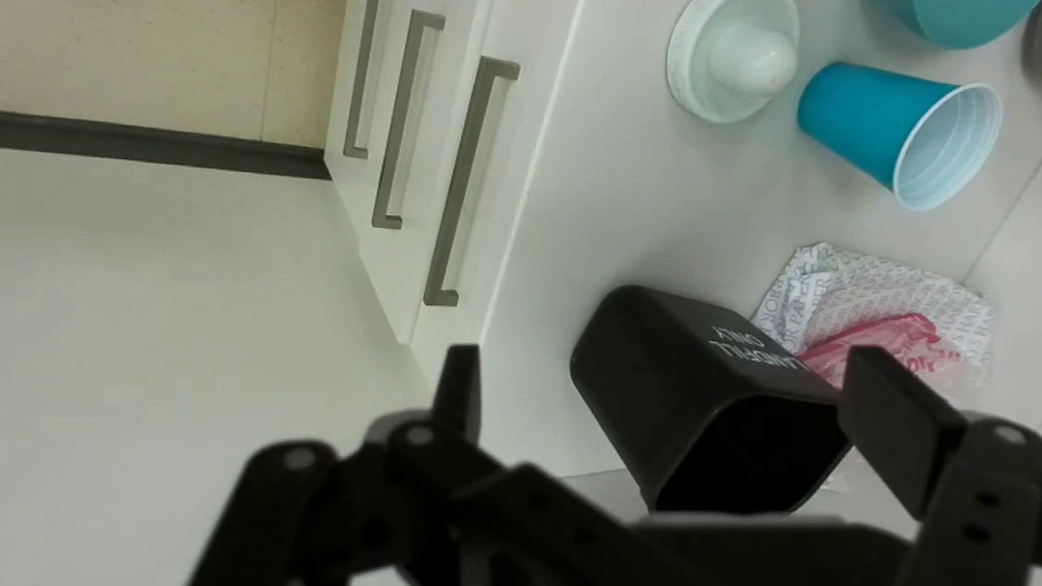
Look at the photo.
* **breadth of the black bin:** 22.6cm
